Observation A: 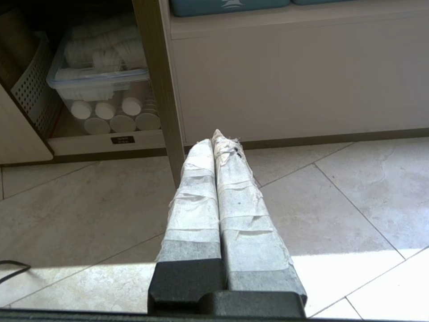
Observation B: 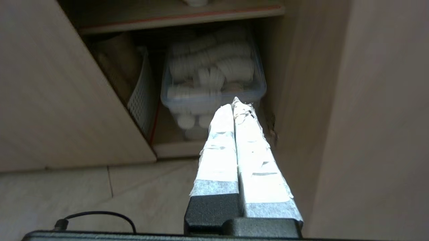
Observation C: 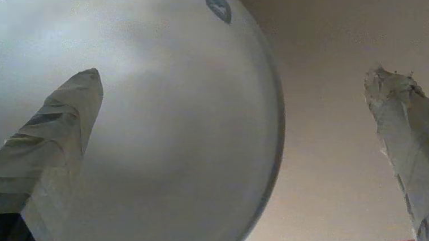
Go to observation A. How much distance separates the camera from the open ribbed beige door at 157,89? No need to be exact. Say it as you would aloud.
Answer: four hundred eighty-one millimetres
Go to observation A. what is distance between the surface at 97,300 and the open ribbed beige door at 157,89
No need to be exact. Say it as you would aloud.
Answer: five hundred twenty-one millimetres
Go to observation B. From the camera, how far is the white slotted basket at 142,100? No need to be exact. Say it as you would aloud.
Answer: seven hundred thirty-four millimetres
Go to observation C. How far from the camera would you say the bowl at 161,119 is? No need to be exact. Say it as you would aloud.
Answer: one hundred sixty-six millimetres
